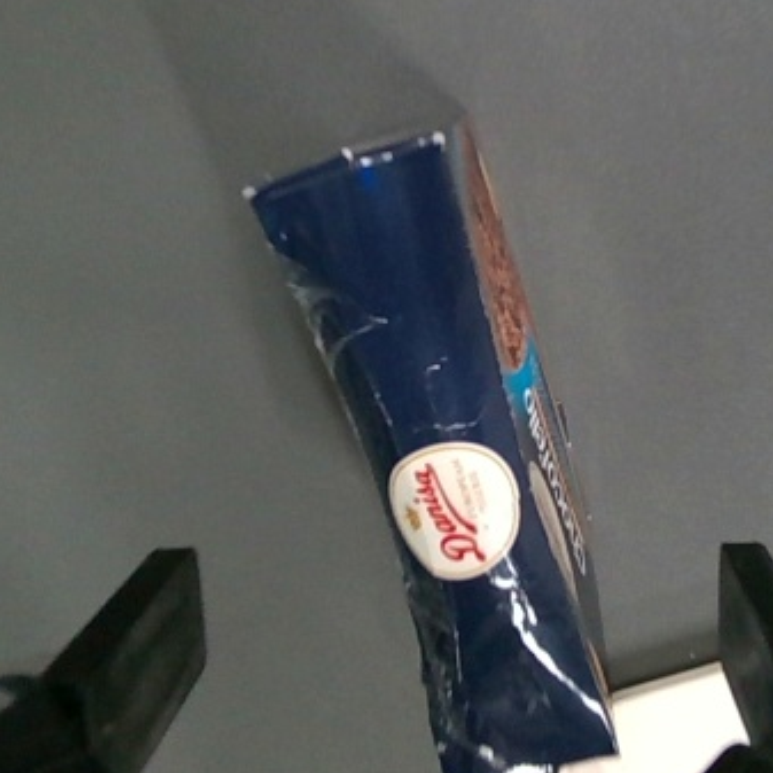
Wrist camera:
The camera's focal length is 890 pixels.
- fingertips → the cookie box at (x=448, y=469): 0.6 inches
